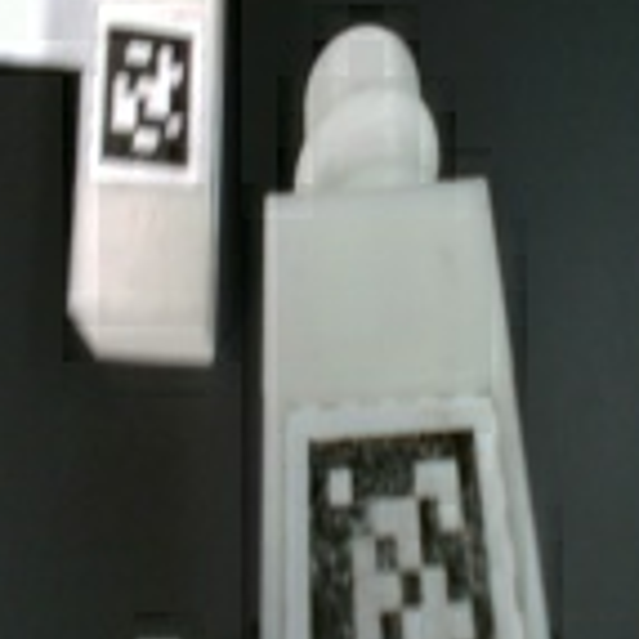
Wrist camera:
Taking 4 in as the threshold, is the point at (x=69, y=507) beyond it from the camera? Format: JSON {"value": true}
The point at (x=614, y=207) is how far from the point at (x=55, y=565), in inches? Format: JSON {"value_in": 6.6}
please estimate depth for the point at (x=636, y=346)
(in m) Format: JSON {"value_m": 0.206}
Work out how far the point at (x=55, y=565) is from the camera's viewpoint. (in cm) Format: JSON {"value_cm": 18.2}
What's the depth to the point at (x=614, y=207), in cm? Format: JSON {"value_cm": 21.1}
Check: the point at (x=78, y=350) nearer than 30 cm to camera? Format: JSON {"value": true}
